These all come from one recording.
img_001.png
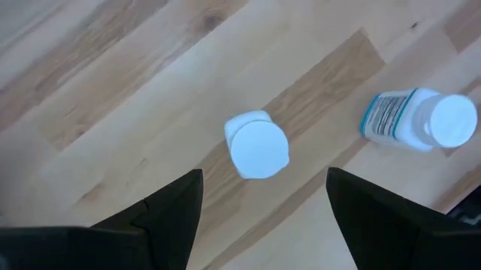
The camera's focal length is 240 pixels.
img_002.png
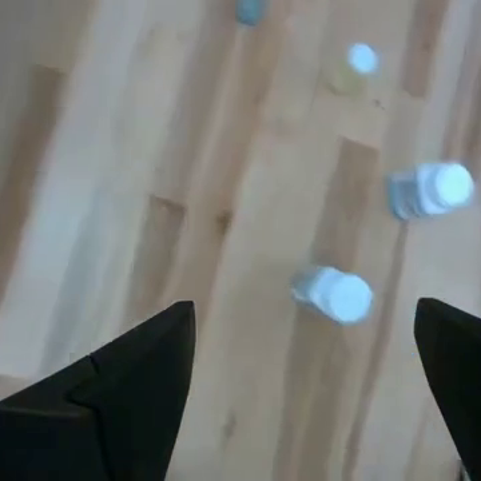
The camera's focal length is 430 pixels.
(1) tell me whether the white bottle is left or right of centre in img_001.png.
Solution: Right.
